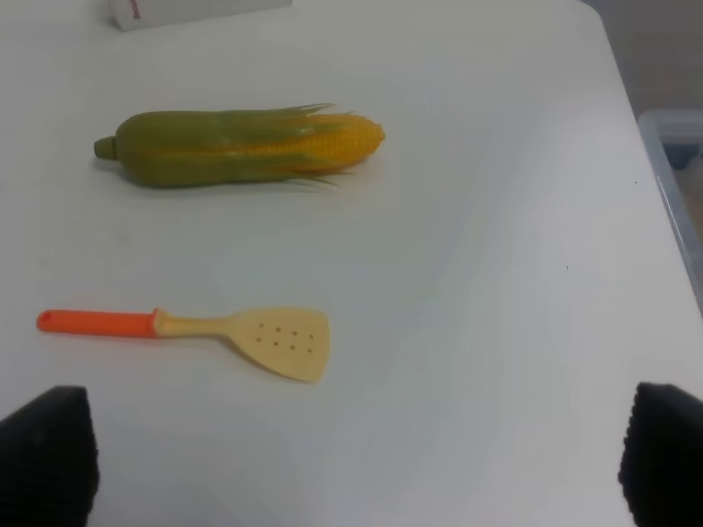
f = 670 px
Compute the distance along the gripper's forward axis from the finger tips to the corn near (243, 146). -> 37 centimetres
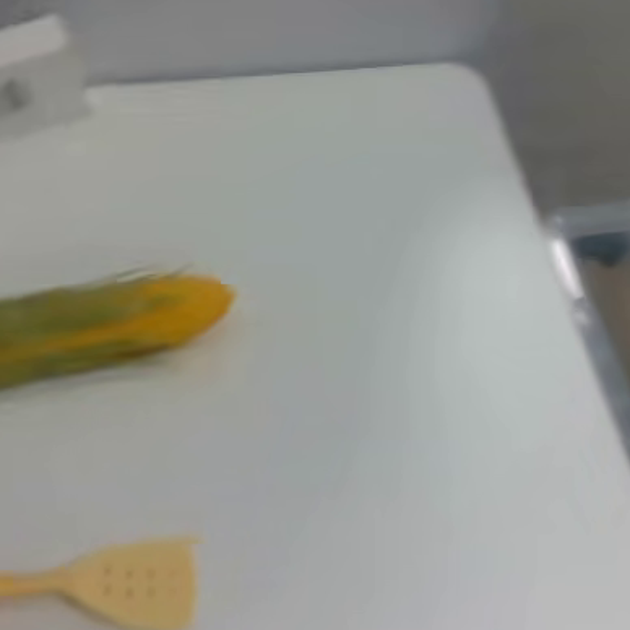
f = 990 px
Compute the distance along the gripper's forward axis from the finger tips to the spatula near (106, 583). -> 31 centimetres
